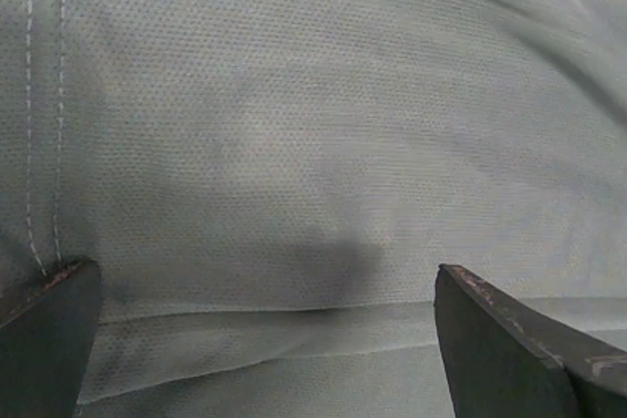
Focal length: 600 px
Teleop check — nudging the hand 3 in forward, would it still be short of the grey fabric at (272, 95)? No
